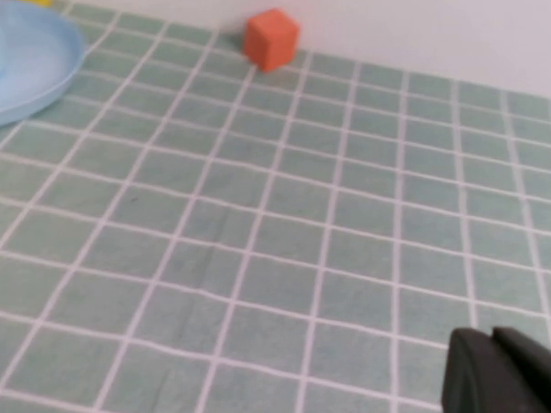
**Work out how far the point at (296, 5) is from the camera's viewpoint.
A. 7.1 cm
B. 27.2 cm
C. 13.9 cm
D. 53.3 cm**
D

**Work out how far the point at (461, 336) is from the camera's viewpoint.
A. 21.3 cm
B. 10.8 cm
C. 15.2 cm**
B

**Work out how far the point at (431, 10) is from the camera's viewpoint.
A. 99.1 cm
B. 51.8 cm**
B

